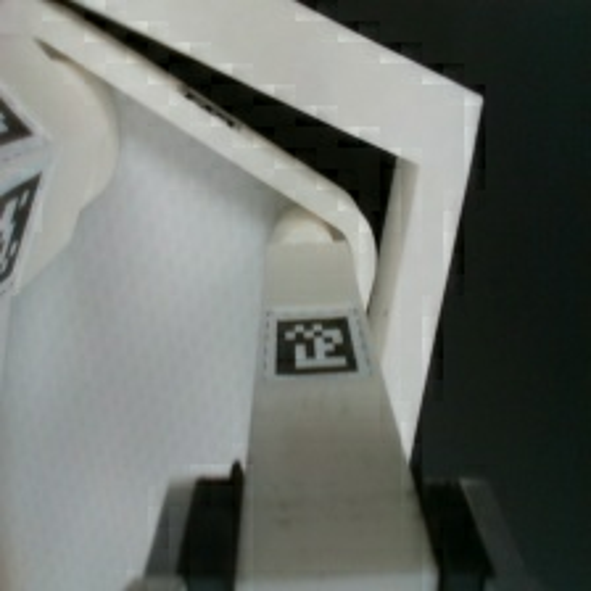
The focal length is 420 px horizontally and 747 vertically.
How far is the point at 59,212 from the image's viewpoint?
138 millimetres

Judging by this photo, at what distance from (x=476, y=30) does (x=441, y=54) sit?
0.053ft

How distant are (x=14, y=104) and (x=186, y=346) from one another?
3.90 inches

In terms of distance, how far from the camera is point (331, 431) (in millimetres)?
81

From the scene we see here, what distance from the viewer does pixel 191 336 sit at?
0.200 m

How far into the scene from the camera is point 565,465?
8.97 inches

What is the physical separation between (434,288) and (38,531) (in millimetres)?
205

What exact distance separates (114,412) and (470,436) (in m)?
0.181

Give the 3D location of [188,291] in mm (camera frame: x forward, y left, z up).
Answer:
(196, 52, 0)

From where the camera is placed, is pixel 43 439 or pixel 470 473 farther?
pixel 470 473

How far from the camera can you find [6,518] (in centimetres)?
21.0

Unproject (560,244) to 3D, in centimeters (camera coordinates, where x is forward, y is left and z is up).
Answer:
(20.6, -12.8, 1.3)

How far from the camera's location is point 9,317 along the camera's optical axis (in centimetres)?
19.3

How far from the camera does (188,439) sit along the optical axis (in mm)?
208

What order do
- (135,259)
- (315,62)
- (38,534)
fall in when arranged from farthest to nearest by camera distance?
(38,534) → (135,259) → (315,62)

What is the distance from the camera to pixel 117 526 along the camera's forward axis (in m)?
0.213

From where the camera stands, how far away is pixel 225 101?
0.602 ft

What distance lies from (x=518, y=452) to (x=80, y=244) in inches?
8.94

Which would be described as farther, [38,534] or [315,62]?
[38,534]

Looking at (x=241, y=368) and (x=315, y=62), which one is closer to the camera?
(x=315, y=62)

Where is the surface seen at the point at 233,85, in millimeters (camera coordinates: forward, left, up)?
(182, 29, 50)

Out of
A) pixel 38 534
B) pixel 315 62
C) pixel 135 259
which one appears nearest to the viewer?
pixel 315 62

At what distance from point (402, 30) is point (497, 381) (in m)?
0.112
